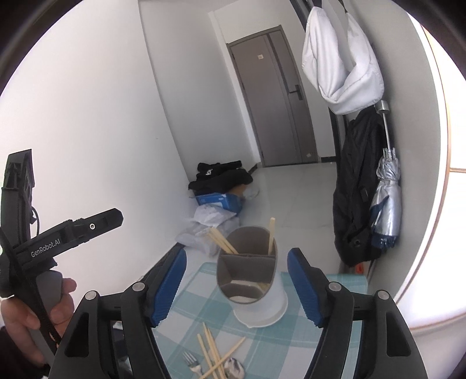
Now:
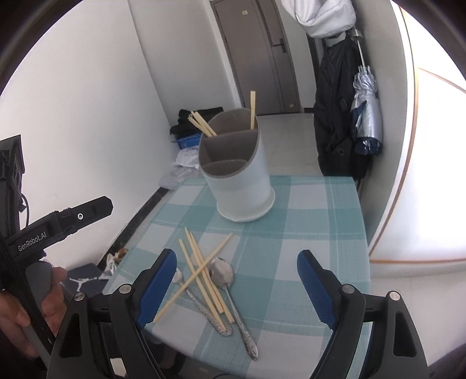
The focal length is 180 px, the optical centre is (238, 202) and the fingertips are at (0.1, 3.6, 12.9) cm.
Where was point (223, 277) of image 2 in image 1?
[235, 374]
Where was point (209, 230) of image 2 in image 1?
[225, 329]
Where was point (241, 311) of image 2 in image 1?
out of view
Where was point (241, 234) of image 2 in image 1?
[254, 338]
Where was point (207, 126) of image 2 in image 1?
[226, 241]
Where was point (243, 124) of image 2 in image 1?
[262, 246]
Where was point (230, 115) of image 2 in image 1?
[250, 230]
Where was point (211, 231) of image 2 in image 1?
[227, 330]
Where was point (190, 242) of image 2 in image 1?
[208, 339]
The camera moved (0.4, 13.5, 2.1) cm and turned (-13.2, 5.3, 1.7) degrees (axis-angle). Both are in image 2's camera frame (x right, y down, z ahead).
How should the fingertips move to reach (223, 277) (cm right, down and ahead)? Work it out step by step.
Match in image 1: (235, 374)
Lens distortion: too large to triangulate
Depth by eye ≈ 24.2 cm
Right of the camera ≈ -2.1 cm
Down from the camera ≈ 10.6 cm
Offset = (right, down, depth) − fingertips = (-2.1, 10.6, 24.2) − (0.1, 3.6, 12.9) = (-2.2, 7.0, 11.3) cm
Between the fingers? no
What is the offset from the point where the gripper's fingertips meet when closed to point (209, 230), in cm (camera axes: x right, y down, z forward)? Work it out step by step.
Match in image 1: (225, 329)
Lens distortion: too large to triangulate
Depth by eye ≈ 33.0 cm
Right of the camera = (x − centre x) × depth / focal length = (209 − 238) × 33.0 / 180 = -5.3 cm
Down from the camera = (y − centre y) × depth / focal length = (230 − 202) × 33.0 / 180 = 5.1 cm
Offset = (right, down, depth) − fingertips = (-5.3, 5.1, 33.0) − (0.1, 3.6, 12.9) = (-5.4, 1.5, 20.1) cm
Between the fingers? no
